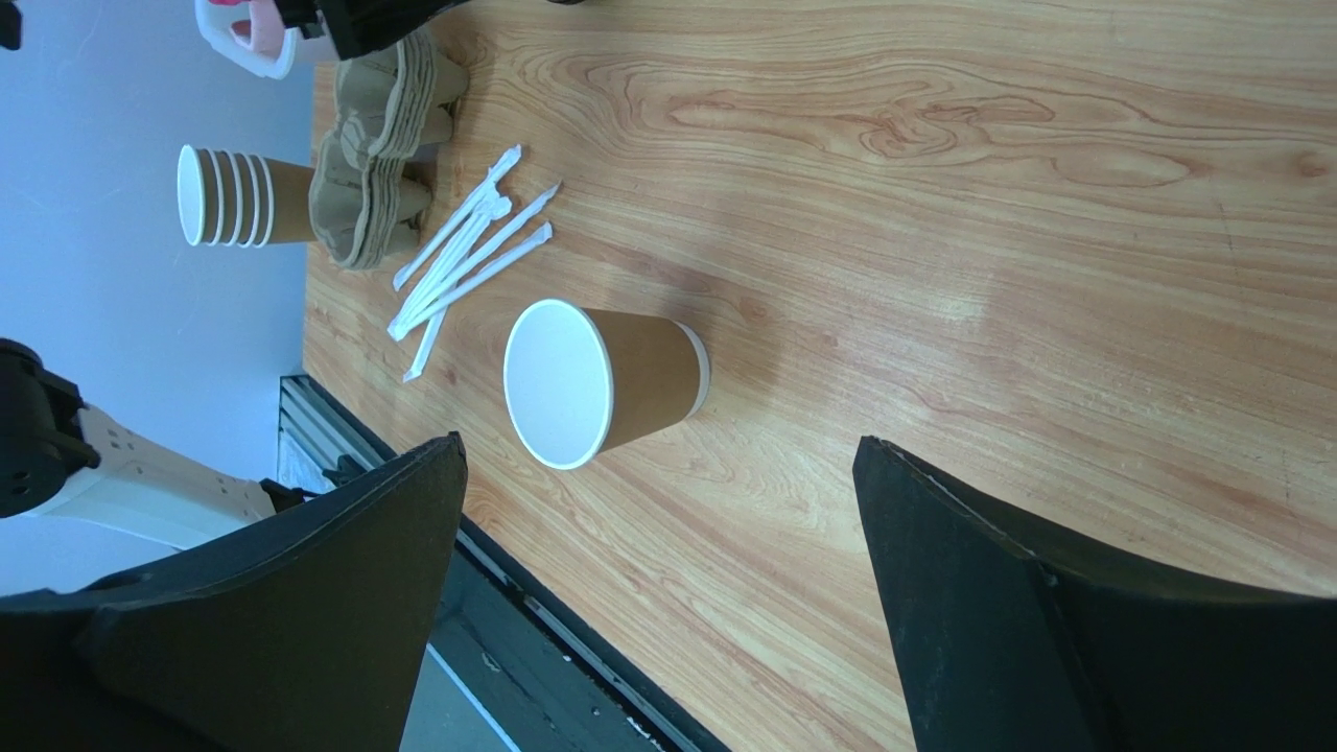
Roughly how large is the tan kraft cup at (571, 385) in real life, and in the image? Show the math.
True size ≈ 11.3 cm
Edges: (503, 374), (699, 408)
Size in the image = sqrt((699 - 503)^2 + (408 - 374)^2) = 199 px
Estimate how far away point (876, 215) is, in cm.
31.8
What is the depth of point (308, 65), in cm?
78.2
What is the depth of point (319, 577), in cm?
8.8
